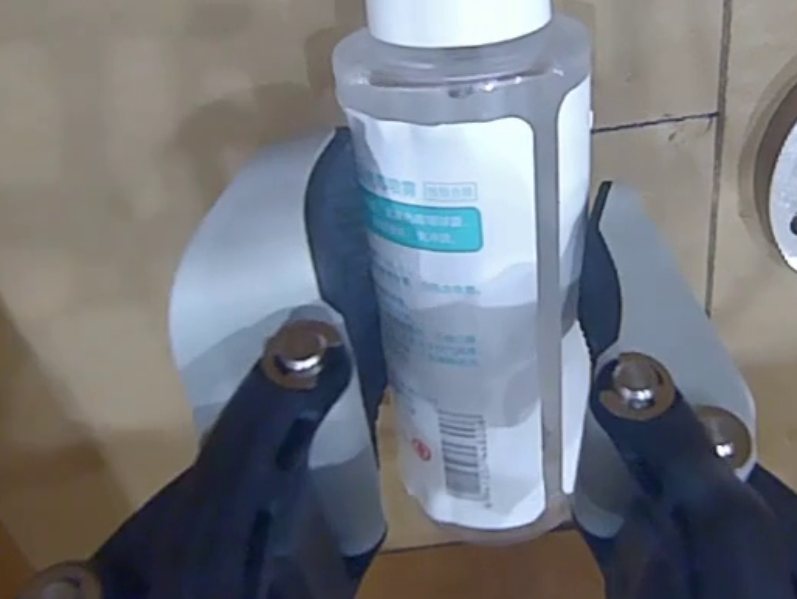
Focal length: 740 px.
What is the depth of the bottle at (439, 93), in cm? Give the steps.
Physical size: about 3.6 cm
Opposite edges: (338, 93), (588, 93)
Apparent size = 588 - 338 = 250 px
Distance from the camera = focal length * physical size / apparent size = 740 * 3.6 / 250 = 10.7 cm
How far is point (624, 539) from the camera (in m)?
0.091
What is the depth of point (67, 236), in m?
0.158
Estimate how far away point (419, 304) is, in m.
0.117
